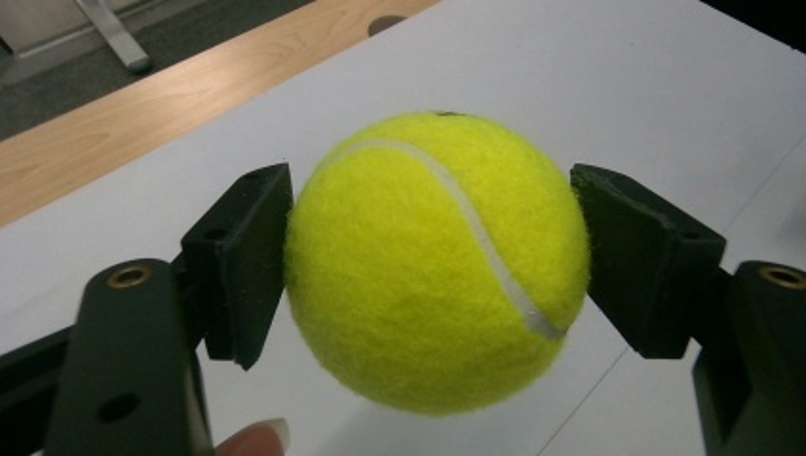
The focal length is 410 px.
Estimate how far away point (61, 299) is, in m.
0.23
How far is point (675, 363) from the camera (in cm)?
22.7
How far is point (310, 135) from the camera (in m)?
0.29
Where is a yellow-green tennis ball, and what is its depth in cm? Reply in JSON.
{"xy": [438, 242], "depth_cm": 7.7}
